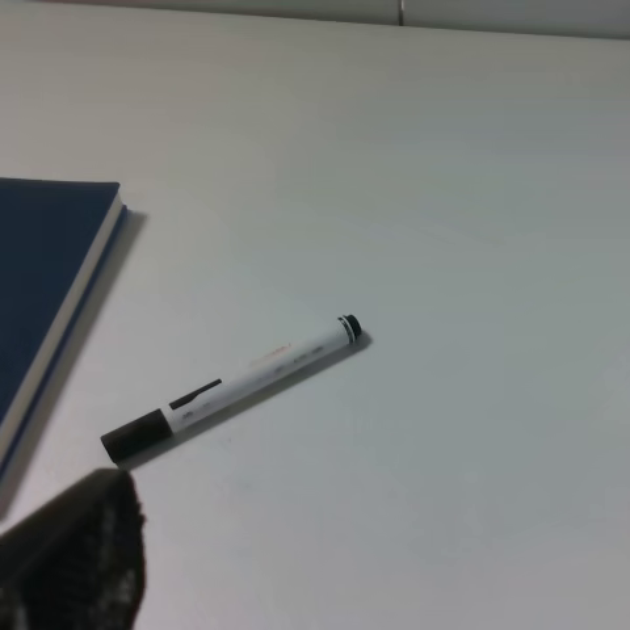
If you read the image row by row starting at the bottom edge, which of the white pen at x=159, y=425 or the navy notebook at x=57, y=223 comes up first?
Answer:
the white pen
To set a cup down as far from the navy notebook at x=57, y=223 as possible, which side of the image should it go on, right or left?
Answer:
right
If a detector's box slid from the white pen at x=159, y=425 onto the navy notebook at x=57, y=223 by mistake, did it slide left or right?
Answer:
left
